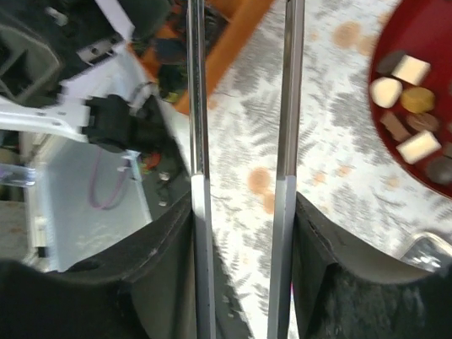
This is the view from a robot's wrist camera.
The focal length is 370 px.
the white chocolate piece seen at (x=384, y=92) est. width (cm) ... 4
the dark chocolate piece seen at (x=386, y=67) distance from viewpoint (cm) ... 43
